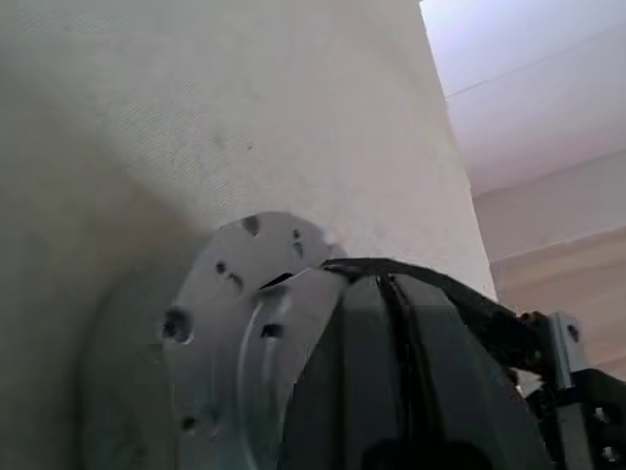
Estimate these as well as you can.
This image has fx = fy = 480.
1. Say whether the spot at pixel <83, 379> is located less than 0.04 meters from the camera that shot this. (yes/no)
No
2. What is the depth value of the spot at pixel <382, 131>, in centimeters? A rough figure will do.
37 centimeters
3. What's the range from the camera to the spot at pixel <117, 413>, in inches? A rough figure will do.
4 inches
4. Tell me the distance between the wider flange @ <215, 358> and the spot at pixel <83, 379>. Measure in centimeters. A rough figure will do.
3 centimeters
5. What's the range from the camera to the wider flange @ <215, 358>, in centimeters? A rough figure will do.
10 centimeters
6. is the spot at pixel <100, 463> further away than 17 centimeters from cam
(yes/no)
No
